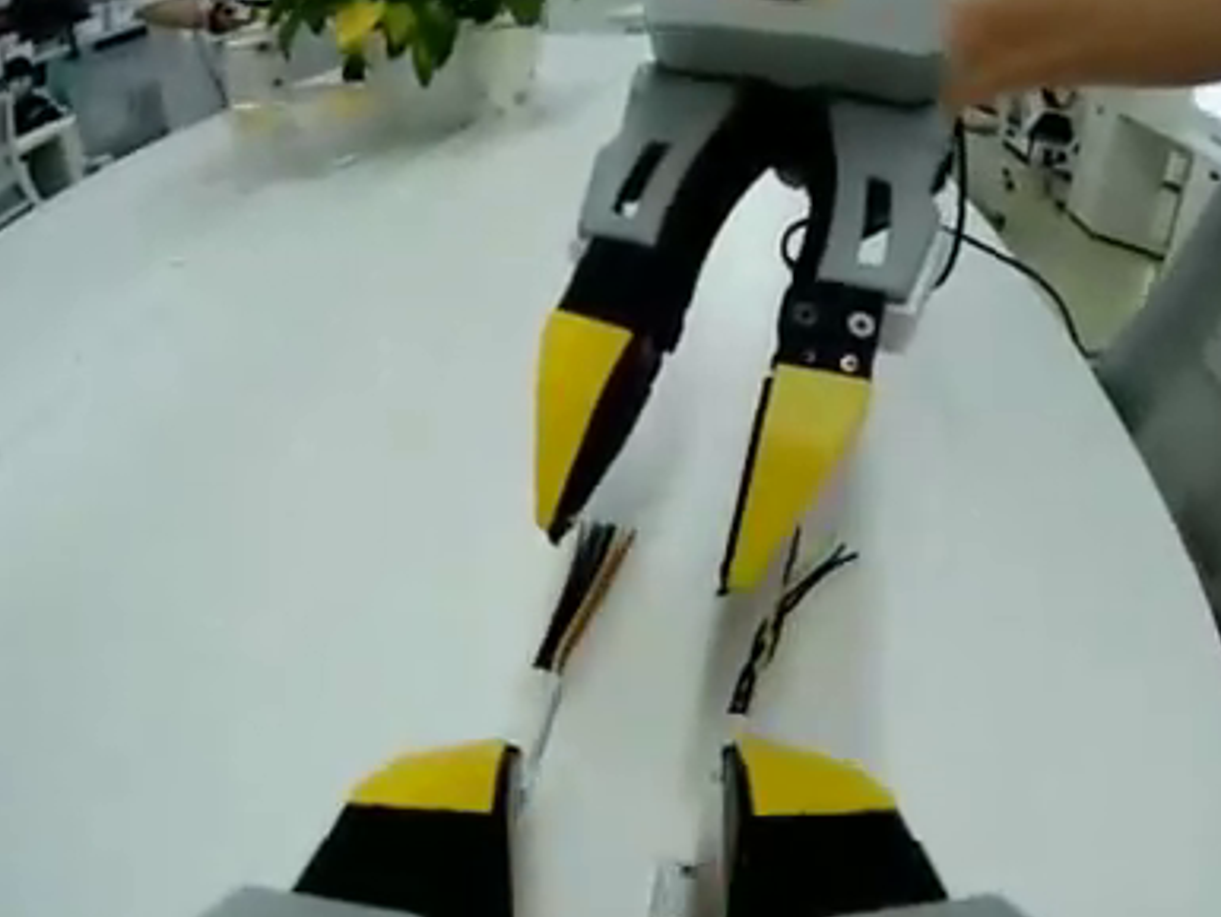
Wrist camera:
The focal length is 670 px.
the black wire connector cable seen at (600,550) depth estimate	8.2 inches
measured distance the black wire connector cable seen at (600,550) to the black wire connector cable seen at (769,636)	2.3 inches
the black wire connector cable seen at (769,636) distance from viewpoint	7.2 inches
